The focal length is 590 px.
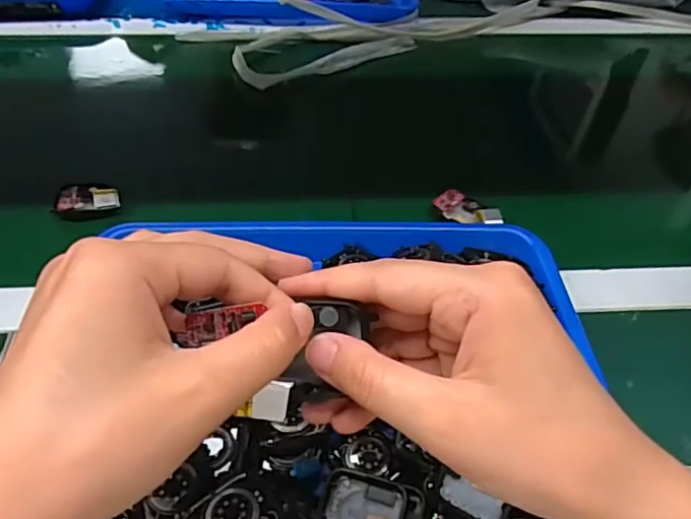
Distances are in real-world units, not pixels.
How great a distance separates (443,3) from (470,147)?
4.687 feet

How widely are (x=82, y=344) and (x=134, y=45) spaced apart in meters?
0.920

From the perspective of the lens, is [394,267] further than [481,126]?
No

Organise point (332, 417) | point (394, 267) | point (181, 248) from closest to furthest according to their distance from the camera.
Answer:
point (181, 248)
point (394, 267)
point (332, 417)

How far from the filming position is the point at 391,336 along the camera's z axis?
232mm

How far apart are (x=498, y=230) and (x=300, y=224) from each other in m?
0.146

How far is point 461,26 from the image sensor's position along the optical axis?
722 mm

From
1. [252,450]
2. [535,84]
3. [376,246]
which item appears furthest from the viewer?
[535,84]

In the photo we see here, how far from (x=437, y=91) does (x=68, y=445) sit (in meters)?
2.129

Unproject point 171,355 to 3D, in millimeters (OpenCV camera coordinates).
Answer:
(-49, 27, 167)

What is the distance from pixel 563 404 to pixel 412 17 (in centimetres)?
65.9

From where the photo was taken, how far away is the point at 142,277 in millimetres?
167

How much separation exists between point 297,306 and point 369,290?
0.085ft

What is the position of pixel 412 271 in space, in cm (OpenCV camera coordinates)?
(2.3, 0.4, 20.2)

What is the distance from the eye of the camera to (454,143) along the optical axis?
218.7 cm

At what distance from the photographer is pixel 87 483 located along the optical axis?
0.144m

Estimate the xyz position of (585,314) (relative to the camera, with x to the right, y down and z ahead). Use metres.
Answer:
(0.180, 0.041, 0.446)

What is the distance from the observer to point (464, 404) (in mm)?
183

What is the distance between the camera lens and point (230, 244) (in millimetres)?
219

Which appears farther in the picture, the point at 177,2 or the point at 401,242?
the point at 177,2

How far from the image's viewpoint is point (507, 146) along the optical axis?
2.141 m

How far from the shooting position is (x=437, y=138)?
2.188m

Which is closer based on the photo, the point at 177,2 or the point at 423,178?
the point at 177,2
